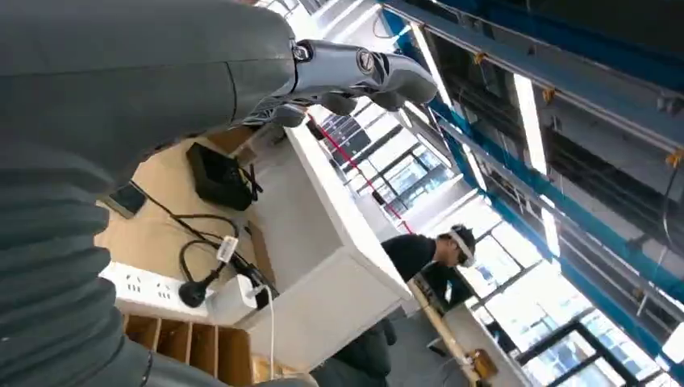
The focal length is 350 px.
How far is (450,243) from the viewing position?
6.459ft
